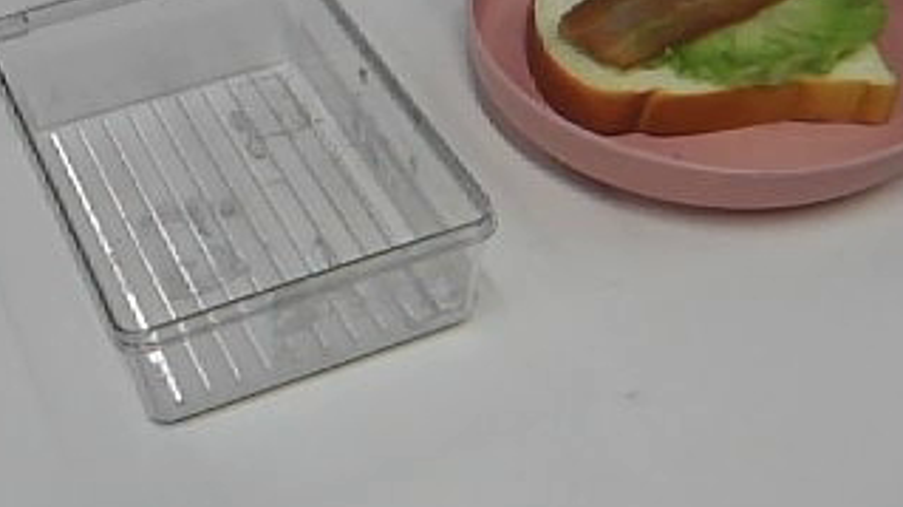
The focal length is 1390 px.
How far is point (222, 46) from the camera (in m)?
0.584
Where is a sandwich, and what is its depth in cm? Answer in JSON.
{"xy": [737, 15], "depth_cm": 55.7}
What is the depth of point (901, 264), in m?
0.507
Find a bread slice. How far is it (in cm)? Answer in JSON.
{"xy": [660, 100], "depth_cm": 54.2}
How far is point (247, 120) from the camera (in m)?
0.575
